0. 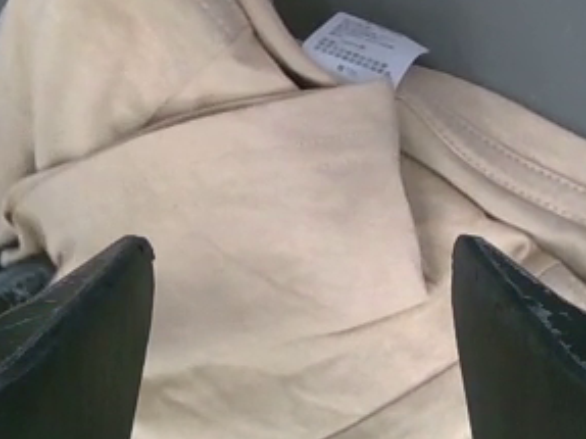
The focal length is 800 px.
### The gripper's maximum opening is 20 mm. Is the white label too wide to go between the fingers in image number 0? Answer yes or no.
yes

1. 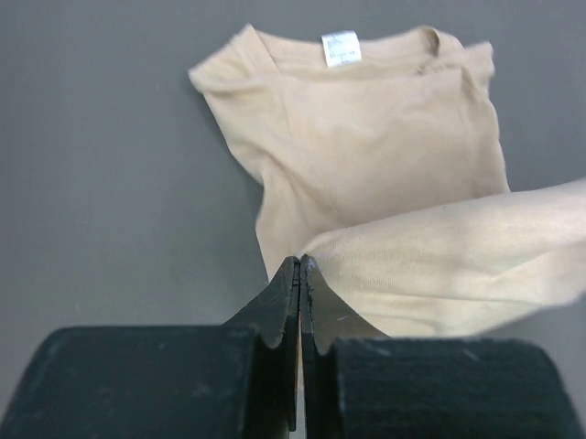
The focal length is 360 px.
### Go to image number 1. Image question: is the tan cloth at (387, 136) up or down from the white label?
down

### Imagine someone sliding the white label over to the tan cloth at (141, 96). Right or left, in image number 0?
left

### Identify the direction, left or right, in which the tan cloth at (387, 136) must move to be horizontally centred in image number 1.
left

